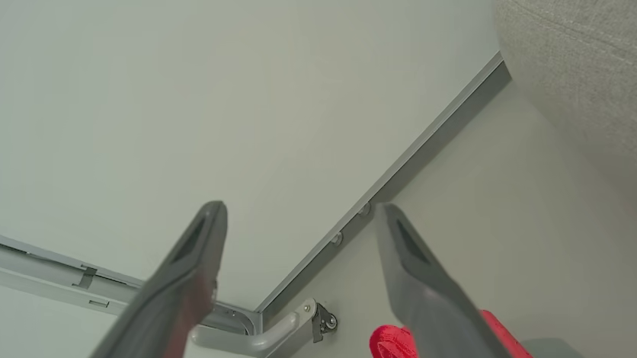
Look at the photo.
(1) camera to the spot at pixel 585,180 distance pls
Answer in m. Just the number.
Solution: 0.52
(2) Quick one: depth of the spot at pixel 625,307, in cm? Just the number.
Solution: 42
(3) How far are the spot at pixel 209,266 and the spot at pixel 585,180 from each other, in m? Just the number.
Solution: 0.57
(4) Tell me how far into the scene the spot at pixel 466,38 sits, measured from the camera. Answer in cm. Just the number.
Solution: 61
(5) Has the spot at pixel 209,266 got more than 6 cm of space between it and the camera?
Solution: yes
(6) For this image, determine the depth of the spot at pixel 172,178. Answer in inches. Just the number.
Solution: 27
